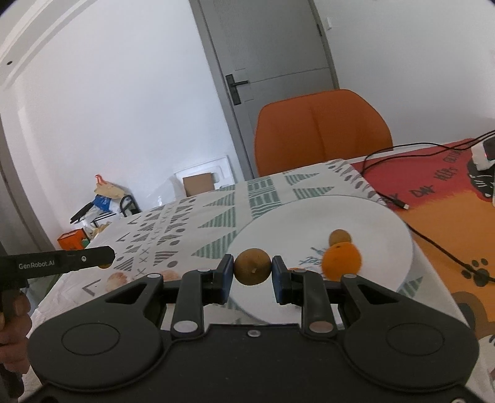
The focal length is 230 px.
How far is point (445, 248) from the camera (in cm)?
20.7
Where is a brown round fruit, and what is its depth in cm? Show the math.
Location: (252, 266)
Edges: (252, 248), (252, 285)
Size in the image = 285 - 248 = 37 px
Physical size ≈ 2.1 cm
Distance = focal length * physical size / size in the image = 230 * 2.1 / 37 = 13.1 cm
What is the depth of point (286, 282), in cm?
9.6
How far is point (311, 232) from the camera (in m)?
0.299
